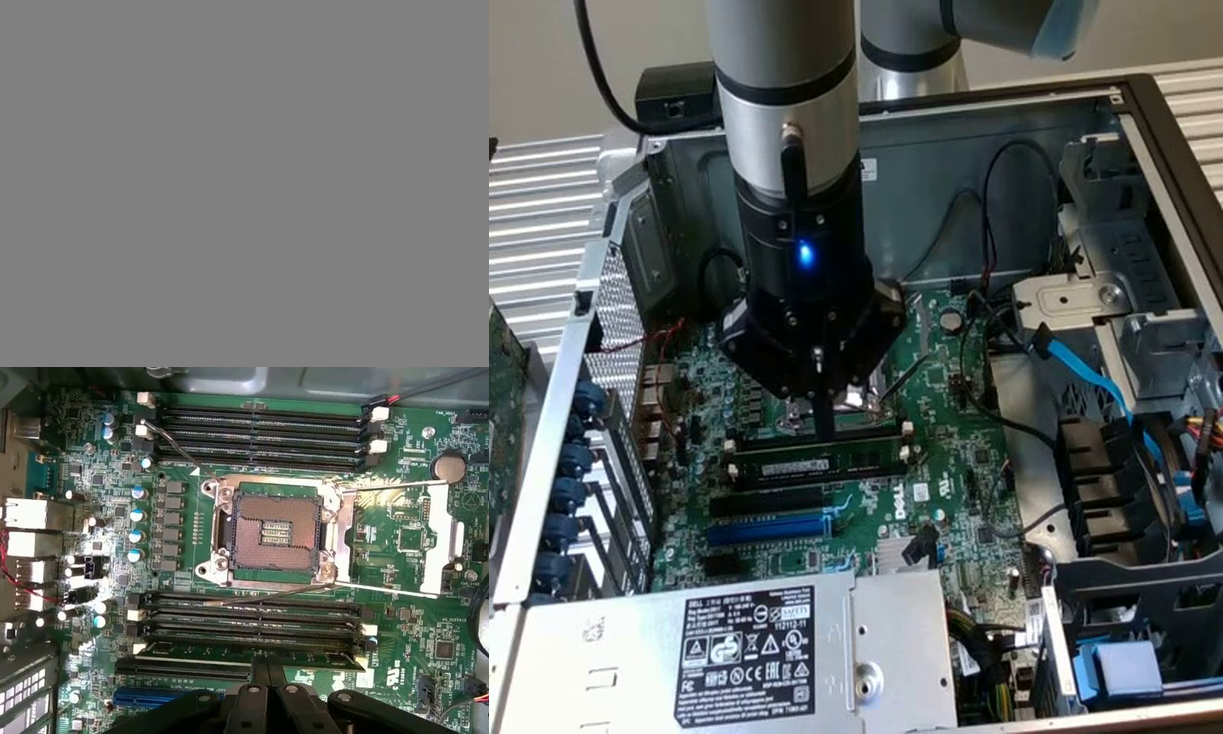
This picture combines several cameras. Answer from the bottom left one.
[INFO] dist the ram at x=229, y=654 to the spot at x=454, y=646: 0.154 m
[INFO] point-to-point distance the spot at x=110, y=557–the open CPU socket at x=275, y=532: 0.114 m
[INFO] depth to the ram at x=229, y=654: 0.189 m
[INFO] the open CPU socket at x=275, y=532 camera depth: 0.203 m
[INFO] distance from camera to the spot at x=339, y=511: 0.195 m
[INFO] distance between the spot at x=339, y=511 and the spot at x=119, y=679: 0.188 m
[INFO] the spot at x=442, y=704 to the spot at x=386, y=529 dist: 0.126 m
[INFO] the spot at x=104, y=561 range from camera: 0.205 m
